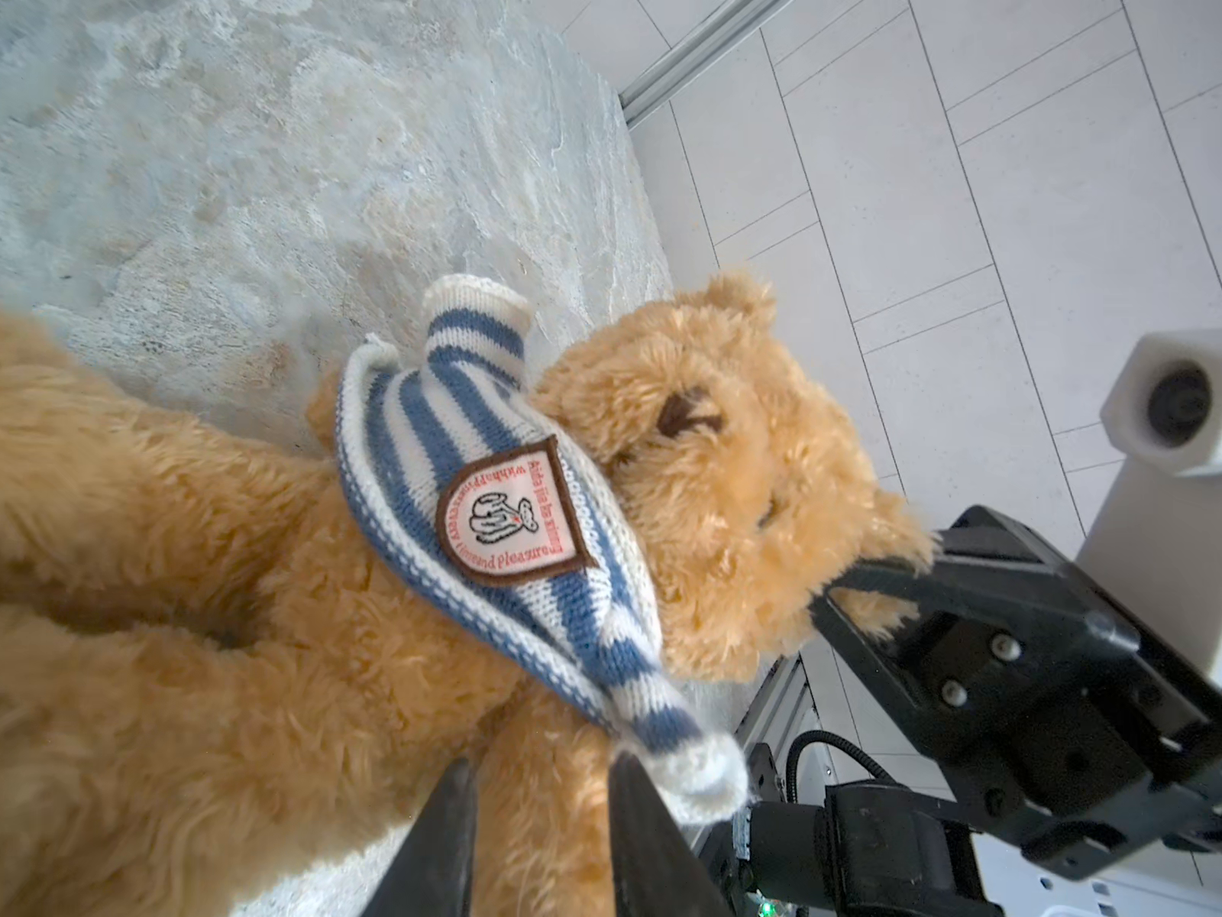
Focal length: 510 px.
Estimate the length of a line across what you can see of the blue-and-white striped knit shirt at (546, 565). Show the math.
Actual size ~ 4.6 cm
Opposite edges: (448, 613), (629, 526)
Size in pixels = sqrt((629 - 448)**2 + (613 - 526)**2) = 201 px
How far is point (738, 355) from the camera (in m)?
0.158
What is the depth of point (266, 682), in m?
0.125
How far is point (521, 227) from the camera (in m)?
0.397
